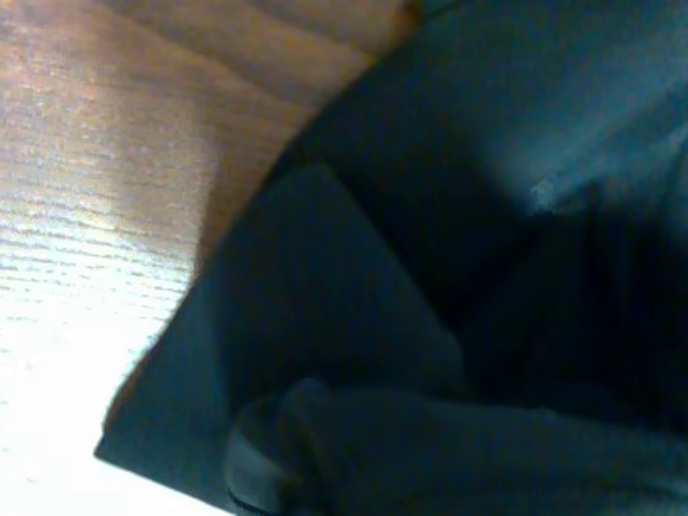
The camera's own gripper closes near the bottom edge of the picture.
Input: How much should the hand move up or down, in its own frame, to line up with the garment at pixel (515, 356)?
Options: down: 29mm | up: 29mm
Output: down: 29mm
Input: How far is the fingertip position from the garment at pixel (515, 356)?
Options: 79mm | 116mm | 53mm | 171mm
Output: 116mm
